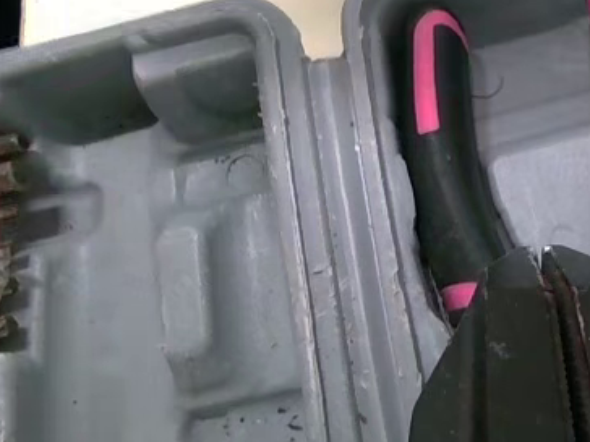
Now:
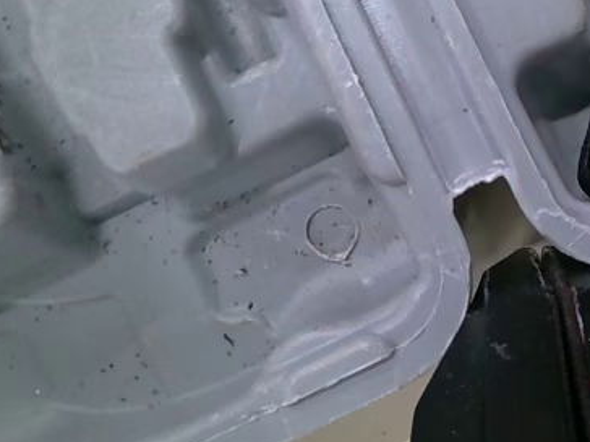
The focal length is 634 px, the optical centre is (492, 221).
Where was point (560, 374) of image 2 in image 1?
on the gripper
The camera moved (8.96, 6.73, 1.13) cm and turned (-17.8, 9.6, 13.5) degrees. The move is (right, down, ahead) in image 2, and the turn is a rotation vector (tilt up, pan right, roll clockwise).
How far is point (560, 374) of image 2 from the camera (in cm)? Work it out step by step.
Same point in image 1: it moves with the camera, so can't triangulate
Estimated depth ≈ 6.6 cm
